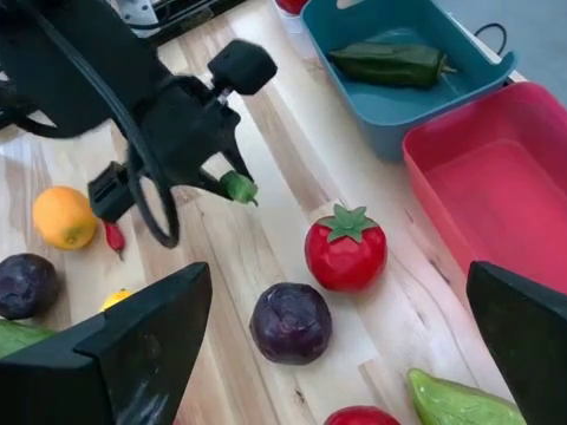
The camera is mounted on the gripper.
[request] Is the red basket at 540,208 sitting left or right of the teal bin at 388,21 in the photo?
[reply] Right
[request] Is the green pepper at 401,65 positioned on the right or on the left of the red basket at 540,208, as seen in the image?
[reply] Left
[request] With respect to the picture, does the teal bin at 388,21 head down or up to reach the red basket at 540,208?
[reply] Down
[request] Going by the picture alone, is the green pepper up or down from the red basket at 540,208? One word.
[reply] Up
